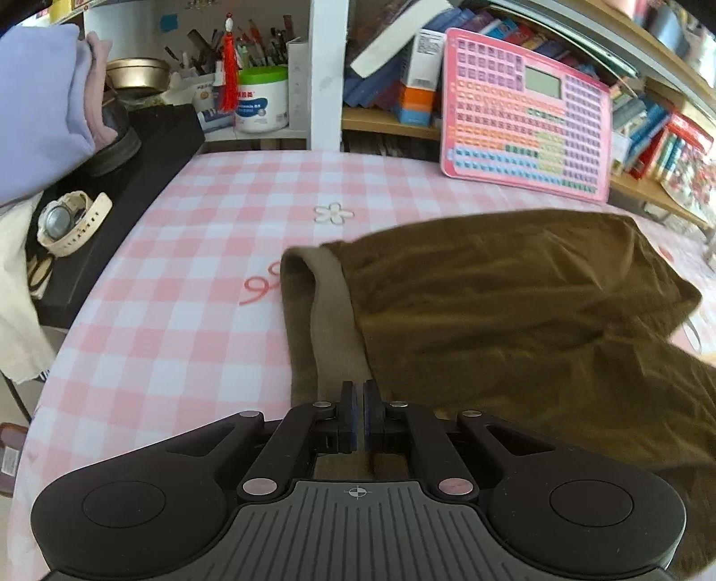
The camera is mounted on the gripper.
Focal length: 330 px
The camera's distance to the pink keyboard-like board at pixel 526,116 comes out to 36.1 cm.
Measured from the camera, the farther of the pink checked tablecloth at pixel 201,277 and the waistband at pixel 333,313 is the pink checked tablecloth.
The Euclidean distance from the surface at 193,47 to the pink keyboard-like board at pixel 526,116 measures 56.5 cm.
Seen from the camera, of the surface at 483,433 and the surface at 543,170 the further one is the surface at 543,170.
